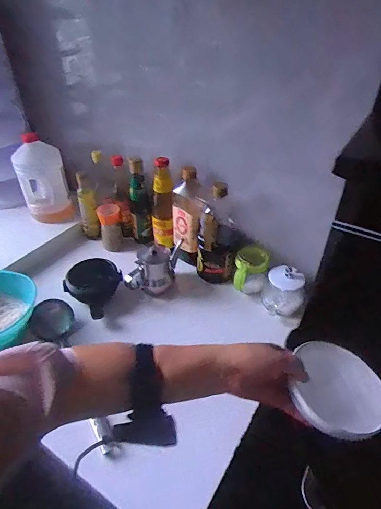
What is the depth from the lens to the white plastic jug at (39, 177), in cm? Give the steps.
Opposite edges: (29, 131), (53, 224)
True size across the line of sight ≈ 27.3 cm
Size in pixels = √((53 - 29)² + (224 - 131)²) = 96 px
Focal length ≈ 340 px
Depth = focal length · true size / size in pixels = 340 · 27.3 / 96 = 96.7 cm
